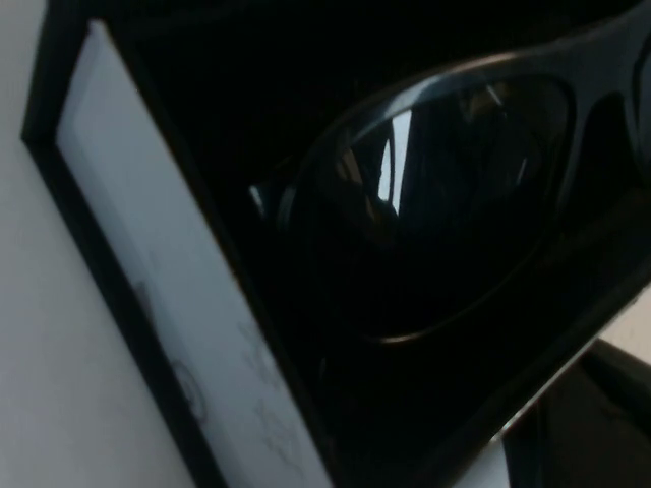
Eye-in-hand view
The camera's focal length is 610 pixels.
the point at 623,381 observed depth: 3.6 inches
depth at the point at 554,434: 3.0 inches
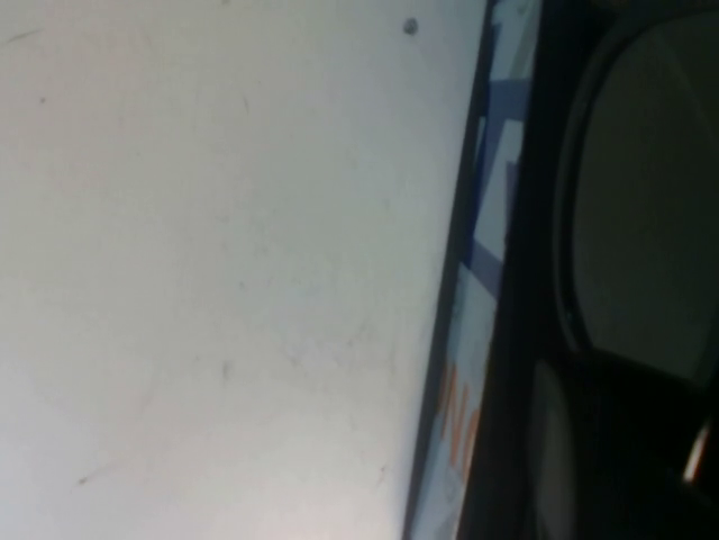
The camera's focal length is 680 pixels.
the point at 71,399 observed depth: 6.5 inches
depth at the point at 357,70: 5.9 inches
